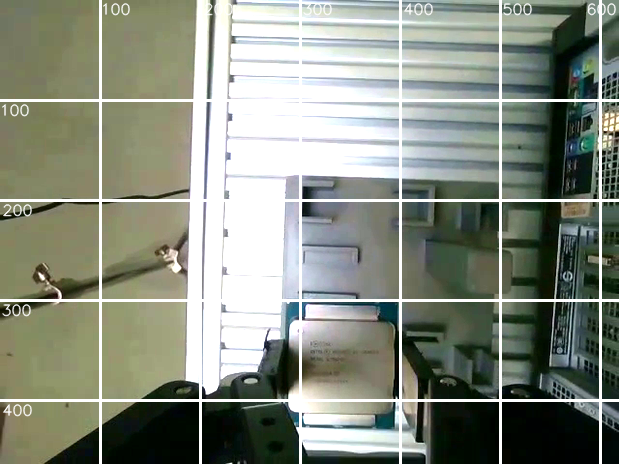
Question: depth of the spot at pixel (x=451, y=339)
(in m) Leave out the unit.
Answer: 0.391

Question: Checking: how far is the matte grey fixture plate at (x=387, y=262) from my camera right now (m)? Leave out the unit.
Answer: 0.389

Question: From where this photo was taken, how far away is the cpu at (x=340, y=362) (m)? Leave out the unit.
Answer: 0.153

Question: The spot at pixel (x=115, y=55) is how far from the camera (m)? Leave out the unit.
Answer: 1.204

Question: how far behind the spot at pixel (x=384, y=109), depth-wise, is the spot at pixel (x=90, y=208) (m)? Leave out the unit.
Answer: 0.835

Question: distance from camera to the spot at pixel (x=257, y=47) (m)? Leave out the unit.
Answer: 0.390

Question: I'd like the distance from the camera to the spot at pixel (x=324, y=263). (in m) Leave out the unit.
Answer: 0.380

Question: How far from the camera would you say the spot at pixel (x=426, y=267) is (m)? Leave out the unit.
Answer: 0.386

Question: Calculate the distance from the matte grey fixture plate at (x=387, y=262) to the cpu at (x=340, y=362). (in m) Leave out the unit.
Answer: 0.246

